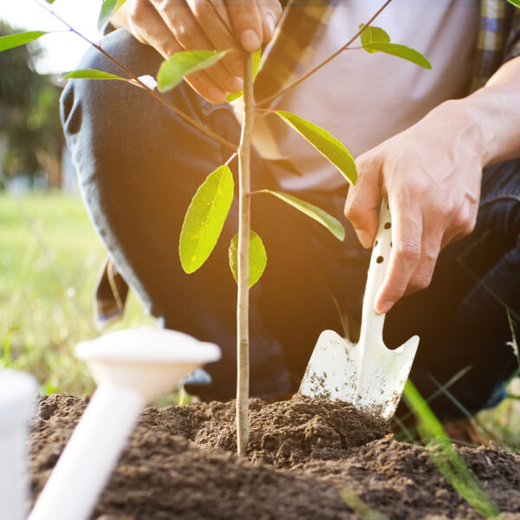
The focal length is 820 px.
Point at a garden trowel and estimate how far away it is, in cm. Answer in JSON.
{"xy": [367, 357], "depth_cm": 62.0}
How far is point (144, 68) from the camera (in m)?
0.705
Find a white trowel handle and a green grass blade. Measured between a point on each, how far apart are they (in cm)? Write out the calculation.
White trowel handle: at (377, 278), depth ≈ 62.3 cm
Green grass blade: at (448, 455), depth ≈ 49.5 cm
Gap in the image plane ≈ 10.7 cm
Depth gap = 62.3 - 49.5 = 12.8 cm
Straight-line distance = √(gap in the image plane² + depth gap²) = √(10.7² + 12.8²) = 16.7 cm
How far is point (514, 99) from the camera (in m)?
0.646
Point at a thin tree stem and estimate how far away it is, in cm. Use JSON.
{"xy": [243, 264], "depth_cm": 48.9}
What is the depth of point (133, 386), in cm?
40.1
